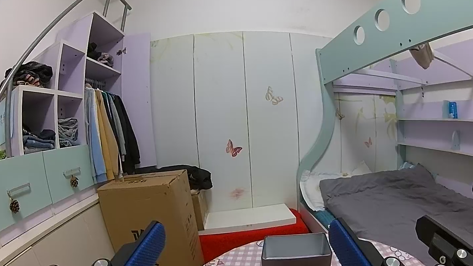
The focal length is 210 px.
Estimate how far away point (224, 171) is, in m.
1.58
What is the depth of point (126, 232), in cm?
86.0
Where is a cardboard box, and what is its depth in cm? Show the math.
Location: (199, 195)
Opposite edges: (197, 190), (204, 228)
Apparent size = √((204 − 197)² + (228 − 190)²) = 39 px
Real size ≈ 25.7 cm
Distance = focal length × real size / apparent size = 210 × 25.7 / 39 = 138.4 cm
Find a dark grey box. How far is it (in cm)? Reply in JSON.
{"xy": [304, 263], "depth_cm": 35.5}
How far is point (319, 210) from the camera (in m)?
1.32
